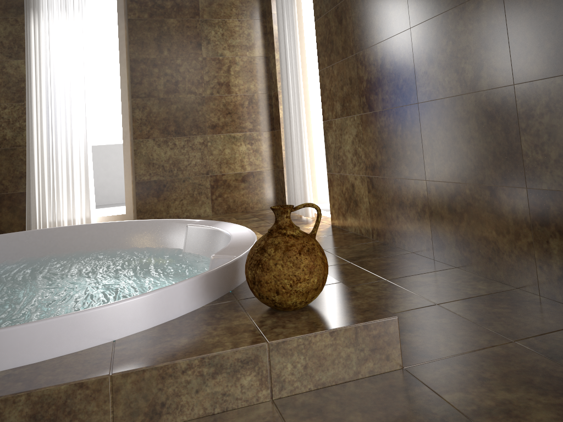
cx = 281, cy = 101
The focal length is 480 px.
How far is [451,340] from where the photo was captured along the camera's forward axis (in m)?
1.29

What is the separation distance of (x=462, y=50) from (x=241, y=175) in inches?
110

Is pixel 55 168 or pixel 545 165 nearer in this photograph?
pixel 545 165

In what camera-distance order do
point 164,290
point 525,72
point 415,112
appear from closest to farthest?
1. point 164,290
2. point 525,72
3. point 415,112

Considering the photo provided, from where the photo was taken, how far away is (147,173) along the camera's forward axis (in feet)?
13.4

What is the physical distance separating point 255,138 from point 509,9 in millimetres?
3011

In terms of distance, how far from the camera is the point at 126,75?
4227mm

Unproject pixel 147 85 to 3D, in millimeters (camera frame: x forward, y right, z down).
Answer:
(4170, -1180, -143)

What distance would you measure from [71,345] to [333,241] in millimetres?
1812

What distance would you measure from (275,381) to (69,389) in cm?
43

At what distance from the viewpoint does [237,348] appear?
3.45 ft

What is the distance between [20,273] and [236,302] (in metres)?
1.29

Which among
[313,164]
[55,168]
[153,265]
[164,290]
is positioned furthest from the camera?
[313,164]

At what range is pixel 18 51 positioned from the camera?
3.90 metres

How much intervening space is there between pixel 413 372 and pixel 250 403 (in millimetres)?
391

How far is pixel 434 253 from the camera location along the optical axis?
2139 millimetres

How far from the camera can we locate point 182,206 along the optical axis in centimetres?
414

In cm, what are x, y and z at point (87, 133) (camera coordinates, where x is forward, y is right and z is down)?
(398, -162, 26)

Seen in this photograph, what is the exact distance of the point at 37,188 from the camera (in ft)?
12.4

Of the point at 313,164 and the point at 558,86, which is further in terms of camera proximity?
the point at 313,164

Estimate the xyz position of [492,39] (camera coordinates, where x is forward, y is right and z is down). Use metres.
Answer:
(1.74, 0.77, -0.23)

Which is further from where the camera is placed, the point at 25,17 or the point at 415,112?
the point at 25,17

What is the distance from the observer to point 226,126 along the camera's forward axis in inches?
171
